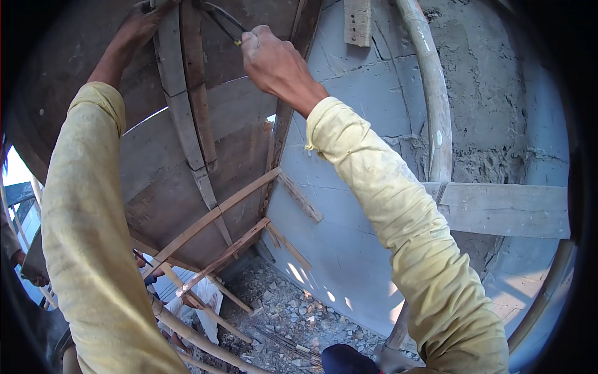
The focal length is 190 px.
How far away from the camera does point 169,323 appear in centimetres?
55.0

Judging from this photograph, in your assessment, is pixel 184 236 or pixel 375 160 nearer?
pixel 375 160

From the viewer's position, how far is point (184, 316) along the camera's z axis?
2.160 m

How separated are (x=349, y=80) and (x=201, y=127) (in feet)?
1.330

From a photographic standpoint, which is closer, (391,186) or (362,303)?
(391,186)

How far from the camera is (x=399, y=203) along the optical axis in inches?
7.46

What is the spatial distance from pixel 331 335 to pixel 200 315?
1.774 meters

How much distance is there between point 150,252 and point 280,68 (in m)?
0.760

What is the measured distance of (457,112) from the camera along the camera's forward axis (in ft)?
0.864

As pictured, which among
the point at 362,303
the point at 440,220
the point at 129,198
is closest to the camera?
the point at 440,220

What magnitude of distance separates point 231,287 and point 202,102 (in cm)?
282.1

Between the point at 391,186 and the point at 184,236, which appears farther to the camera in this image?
the point at 184,236

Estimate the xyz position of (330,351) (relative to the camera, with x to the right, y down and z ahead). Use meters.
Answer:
(0.149, 0.583, 0.530)

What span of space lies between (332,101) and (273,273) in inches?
105.61

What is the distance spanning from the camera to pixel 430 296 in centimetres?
13.5

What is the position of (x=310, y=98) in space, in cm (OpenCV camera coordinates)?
(2.3, -11.4, 20.4)

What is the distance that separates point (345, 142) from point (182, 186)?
2.007ft

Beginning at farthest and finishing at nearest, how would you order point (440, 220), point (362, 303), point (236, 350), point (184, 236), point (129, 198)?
point (236, 350)
point (362, 303)
point (184, 236)
point (129, 198)
point (440, 220)

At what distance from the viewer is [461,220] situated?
0.659 ft

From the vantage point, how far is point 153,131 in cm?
35.4

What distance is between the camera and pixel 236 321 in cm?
201.1

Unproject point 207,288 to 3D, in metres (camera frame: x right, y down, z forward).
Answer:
(-1.075, 1.193, 2.079)

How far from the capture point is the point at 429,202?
0.179m
